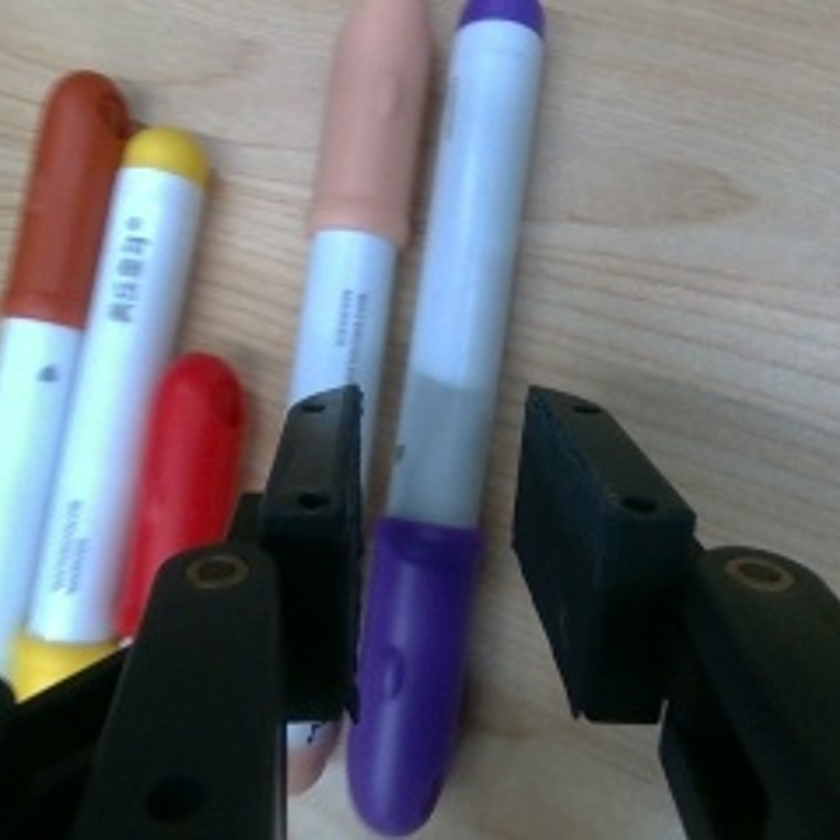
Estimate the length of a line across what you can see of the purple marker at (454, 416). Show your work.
Real span ≈ 1.4 cm
Edge pixels: (400, 410), (490, 421)
Span in the image = √((490 − 400)² + (421 − 410)²) = 91 px
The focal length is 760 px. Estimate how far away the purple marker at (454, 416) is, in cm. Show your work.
Distance = focal length × real span / span in the image = 760 × 1.4 / 91 = 11.7 cm
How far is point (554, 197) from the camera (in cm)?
13.1
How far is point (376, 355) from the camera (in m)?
0.124
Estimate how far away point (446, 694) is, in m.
0.114
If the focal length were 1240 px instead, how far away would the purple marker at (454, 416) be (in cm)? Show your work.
Distance = focal length × real span / span in the image = 1240 × 1.4 / 91 = 19.1 cm
